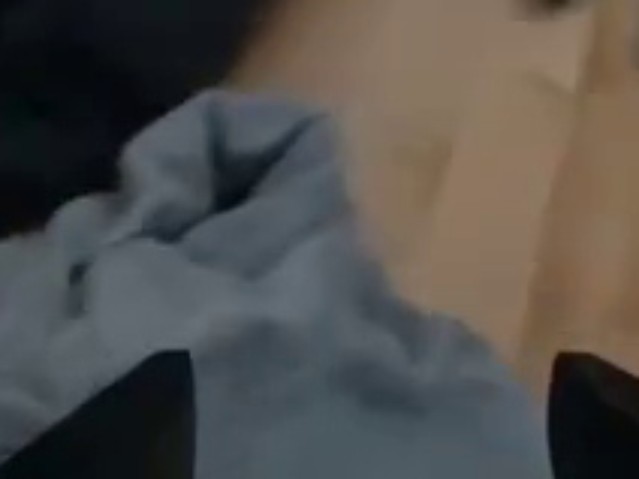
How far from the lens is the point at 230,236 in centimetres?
26.3

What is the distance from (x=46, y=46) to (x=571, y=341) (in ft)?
0.703

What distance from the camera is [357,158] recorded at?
37.9 centimetres

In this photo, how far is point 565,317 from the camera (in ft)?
1.205

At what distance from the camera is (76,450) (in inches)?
3.11

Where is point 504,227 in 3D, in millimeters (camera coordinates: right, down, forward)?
(72, -5, 383)

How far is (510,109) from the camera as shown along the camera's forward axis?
42.2cm

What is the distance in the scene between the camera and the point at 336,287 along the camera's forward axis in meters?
0.271

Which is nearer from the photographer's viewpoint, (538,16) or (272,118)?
(272,118)

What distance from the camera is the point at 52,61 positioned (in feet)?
0.855

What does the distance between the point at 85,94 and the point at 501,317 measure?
17.1 cm

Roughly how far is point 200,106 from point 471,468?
13.1 centimetres

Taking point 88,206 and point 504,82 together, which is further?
point 504,82

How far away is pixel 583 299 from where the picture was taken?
375 millimetres

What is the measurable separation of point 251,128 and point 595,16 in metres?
0.273

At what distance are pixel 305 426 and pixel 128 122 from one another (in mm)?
101

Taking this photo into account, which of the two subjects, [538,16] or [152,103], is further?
[538,16]

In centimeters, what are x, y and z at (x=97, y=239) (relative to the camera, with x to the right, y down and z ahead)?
(-5.8, 0.0, 25.3)

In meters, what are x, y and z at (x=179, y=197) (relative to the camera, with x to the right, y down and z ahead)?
(-0.037, -0.011, 0.257)

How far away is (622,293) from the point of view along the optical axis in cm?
38.3

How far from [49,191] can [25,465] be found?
21.5 cm
